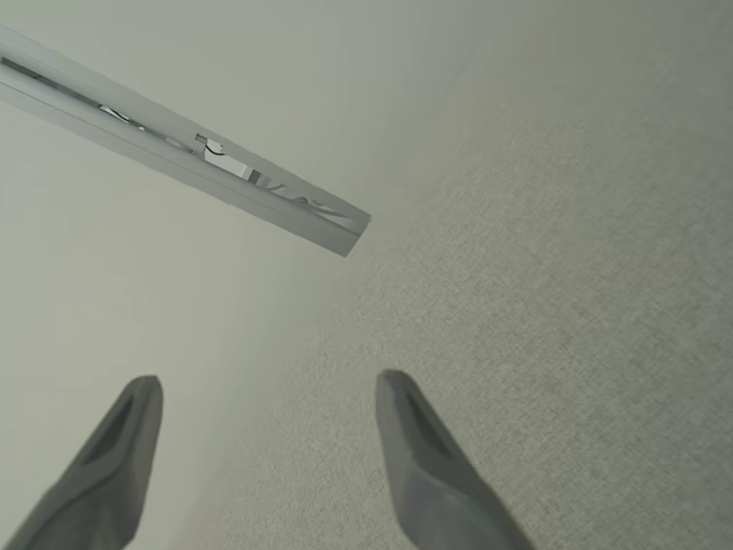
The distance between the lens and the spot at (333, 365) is 37.7 centimetres.
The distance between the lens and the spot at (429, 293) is 30.9 centimetres.
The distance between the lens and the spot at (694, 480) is 15.7 centimetres.
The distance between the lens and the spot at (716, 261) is 18.3 centimetres.
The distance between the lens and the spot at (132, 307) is 73.6 centimetres.
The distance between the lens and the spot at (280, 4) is 63.3 centimetres.
